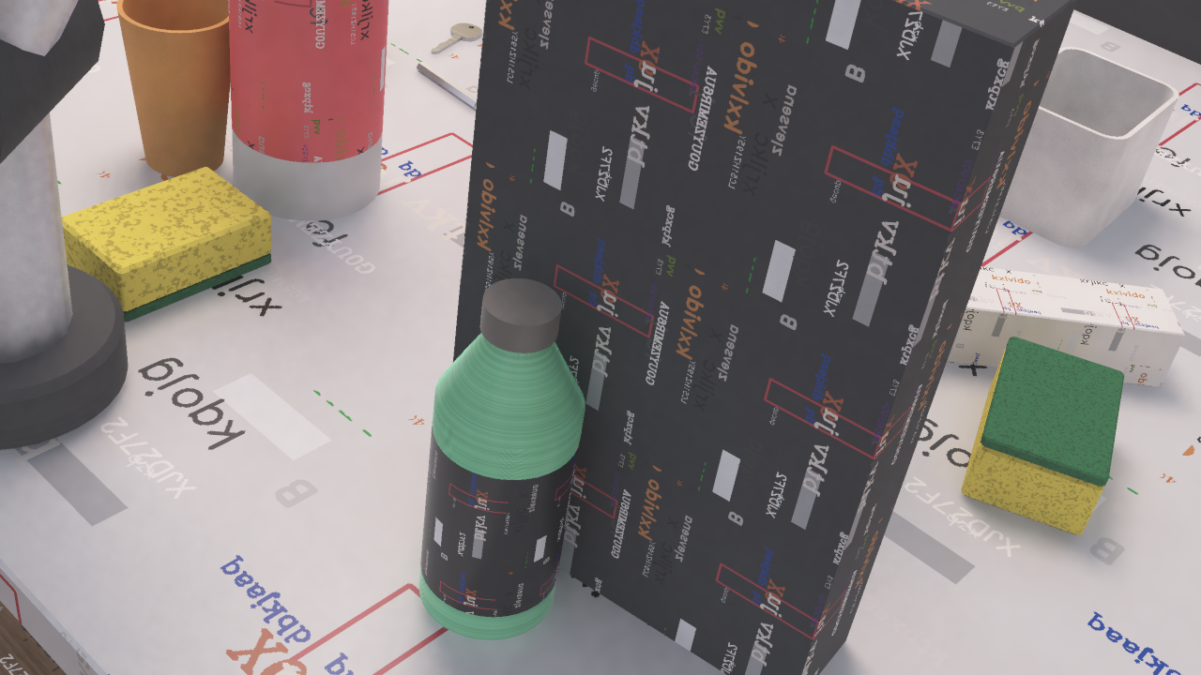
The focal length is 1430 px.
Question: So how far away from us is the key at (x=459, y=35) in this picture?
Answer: 1052 mm

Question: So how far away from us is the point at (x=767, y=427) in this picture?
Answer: 539 mm

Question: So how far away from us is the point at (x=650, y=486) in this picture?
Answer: 591 mm

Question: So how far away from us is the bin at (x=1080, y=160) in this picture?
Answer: 903 mm

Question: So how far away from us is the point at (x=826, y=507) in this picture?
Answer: 539 mm

